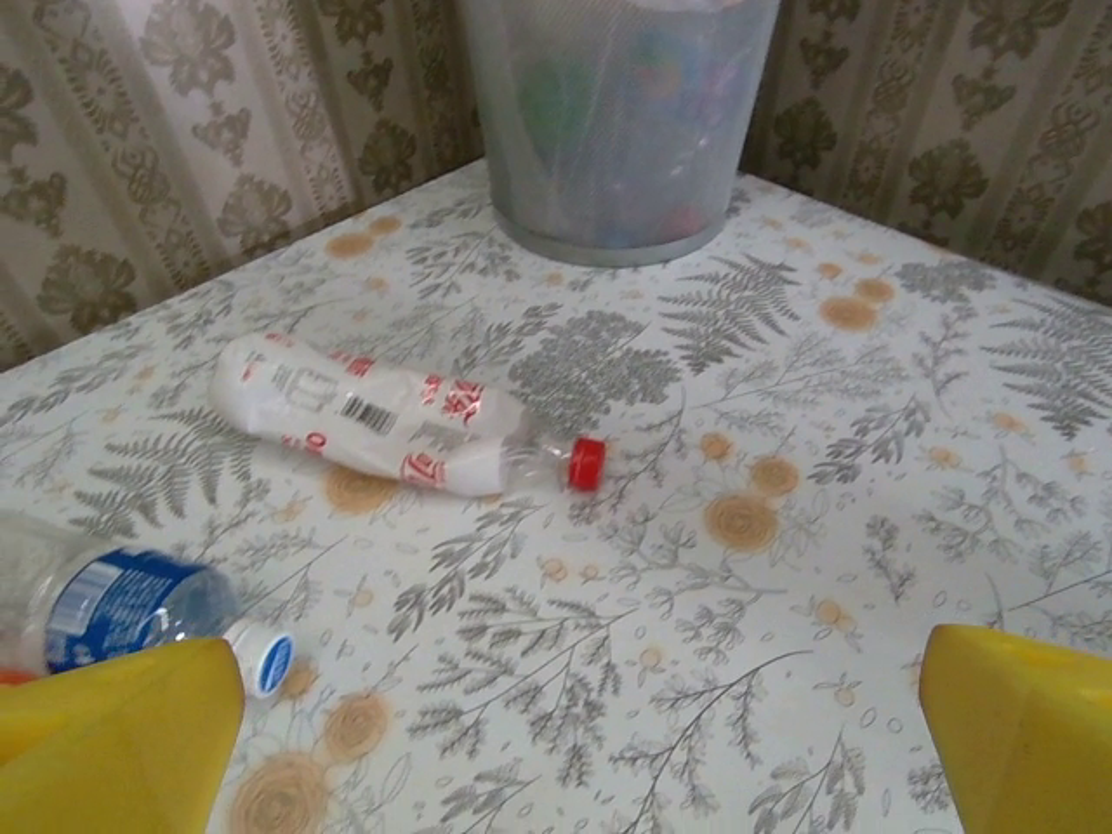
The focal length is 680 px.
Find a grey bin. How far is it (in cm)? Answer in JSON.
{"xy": [608, 141], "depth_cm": 47.1}
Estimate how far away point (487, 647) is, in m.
0.328
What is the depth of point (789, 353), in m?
0.473
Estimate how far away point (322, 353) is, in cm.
41.6
